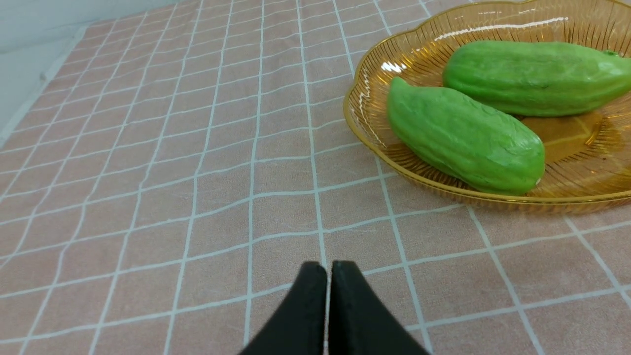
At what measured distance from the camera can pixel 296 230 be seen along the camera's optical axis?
0.29 meters

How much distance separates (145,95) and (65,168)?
11.7 cm

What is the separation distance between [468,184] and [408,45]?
15.2 centimetres

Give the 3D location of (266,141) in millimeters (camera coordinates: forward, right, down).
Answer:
(369, -42, -34)

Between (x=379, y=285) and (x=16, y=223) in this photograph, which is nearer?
(x=379, y=285)

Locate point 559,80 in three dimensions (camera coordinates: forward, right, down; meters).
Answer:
(0.281, 0.152, -0.064)

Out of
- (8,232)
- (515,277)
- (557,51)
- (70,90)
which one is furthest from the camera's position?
(70,90)

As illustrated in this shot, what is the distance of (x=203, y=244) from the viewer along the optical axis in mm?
302

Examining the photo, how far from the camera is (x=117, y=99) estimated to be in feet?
1.58

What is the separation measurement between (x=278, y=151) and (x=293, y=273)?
0.388 ft

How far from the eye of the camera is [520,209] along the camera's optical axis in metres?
0.26

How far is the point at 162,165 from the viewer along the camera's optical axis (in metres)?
0.38

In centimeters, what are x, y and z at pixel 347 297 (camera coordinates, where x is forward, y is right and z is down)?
(9.4, 0.6, 2.4)

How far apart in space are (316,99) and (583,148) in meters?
0.21

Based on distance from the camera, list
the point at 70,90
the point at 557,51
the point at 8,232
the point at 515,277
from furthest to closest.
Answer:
the point at 70,90, the point at 8,232, the point at 557,51, the point at 515,277

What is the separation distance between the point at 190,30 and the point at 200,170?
30.1 cm

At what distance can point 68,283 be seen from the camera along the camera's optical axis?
300 mm

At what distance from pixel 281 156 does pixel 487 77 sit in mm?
159

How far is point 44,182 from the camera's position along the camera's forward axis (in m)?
0.39

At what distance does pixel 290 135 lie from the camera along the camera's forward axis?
367 millimetres

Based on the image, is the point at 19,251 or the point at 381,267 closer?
the point at 381,267

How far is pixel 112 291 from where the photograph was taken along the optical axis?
0.29m

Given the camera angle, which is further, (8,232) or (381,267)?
(8,232)
